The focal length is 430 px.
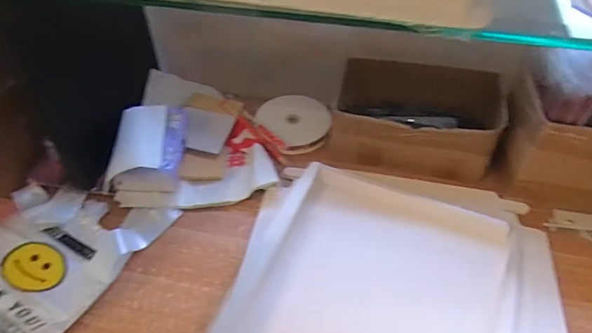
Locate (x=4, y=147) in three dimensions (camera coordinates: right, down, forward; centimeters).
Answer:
(-45.2, -2.9, 66.1)

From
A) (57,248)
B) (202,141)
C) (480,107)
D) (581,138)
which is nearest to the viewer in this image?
(581,138)

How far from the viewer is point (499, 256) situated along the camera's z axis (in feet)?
1.913

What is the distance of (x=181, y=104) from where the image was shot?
0.804m

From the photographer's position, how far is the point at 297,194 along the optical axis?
0.672 metres

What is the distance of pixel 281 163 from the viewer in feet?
2.490

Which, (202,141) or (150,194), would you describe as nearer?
(150,194)

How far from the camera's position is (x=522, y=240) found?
0.628 metres

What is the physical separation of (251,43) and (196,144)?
0.946 ft

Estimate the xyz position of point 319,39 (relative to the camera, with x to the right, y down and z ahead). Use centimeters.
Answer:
(4.9, -26.3, 88.4)

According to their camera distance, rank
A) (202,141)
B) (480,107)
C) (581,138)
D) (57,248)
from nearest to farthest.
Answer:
1. (581,138)
2. (57,248)
3. (202,141)
4. (480,107)

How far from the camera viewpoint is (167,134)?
701 mm

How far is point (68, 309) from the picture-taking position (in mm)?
585

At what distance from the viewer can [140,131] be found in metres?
0.699

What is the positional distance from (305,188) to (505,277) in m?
0.309

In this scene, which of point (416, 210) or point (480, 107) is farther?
point (480, 107)

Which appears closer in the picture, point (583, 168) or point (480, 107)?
point (583, 168)

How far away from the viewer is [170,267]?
631 mm

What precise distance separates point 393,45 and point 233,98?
1.108ft

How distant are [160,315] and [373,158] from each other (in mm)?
398

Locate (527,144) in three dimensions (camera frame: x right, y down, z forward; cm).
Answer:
(33.9, -3.2, 62.5)

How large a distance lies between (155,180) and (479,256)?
1.610 ft

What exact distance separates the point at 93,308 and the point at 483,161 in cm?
61.2
